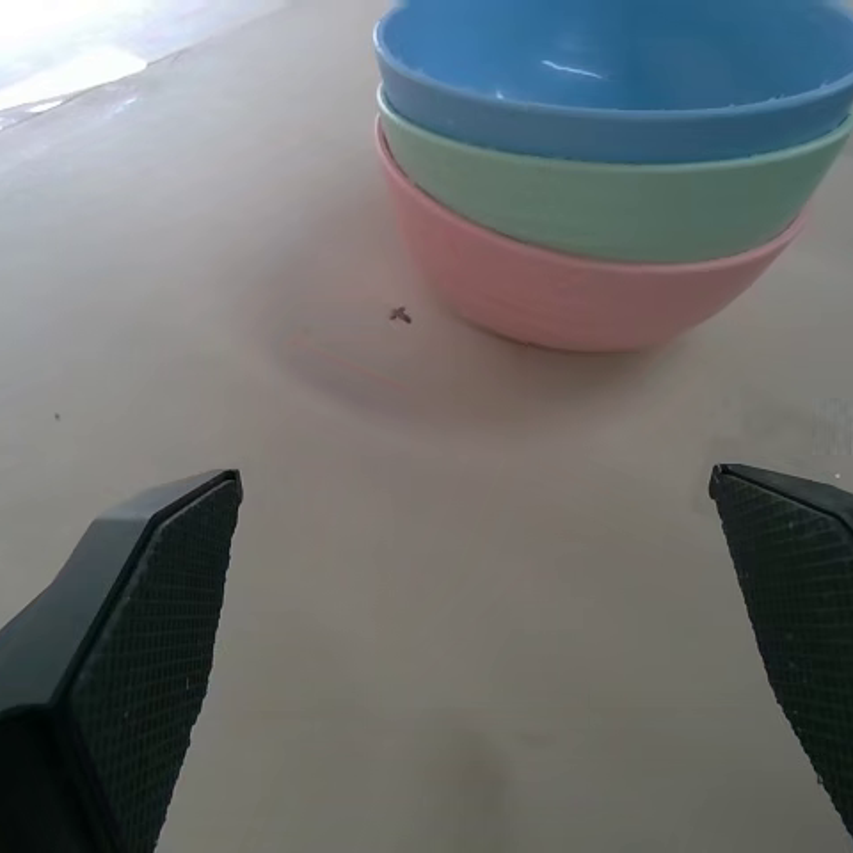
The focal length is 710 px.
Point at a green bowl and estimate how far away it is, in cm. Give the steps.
Pixel: (613, 212)
Opposite edges: (402, 170), (812, 190)
Span in pixels = sqrt((812 - 402)**2 + (190 - 170)**2) = 410 px
Physical span ~ 10.0 cm
Depth = focal length * physical span / span in pixels = 710 * 10.0 / 410 = 17.3 cm
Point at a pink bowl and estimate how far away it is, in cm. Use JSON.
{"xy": [542, 297], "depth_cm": 18.5}
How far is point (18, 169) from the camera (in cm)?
28.9
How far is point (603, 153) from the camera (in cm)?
15.2
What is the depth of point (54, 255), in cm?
25.2
